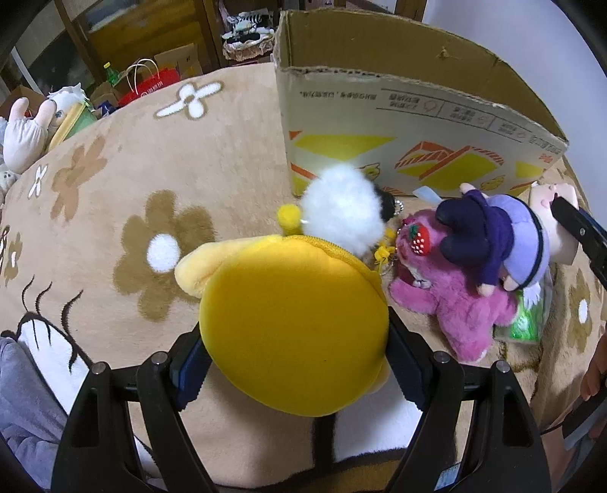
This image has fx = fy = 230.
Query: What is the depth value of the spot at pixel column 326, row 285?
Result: 90 mm.
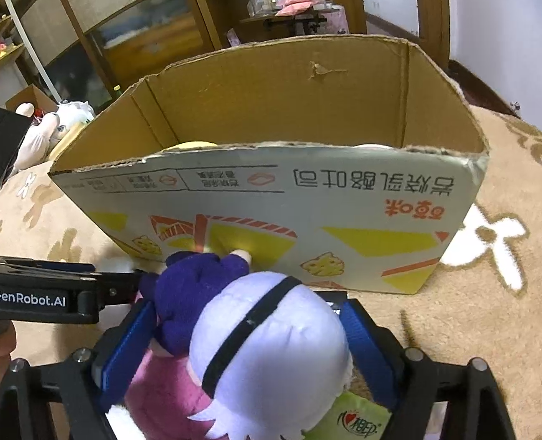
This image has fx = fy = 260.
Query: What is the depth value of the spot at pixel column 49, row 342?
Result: 161 mm.
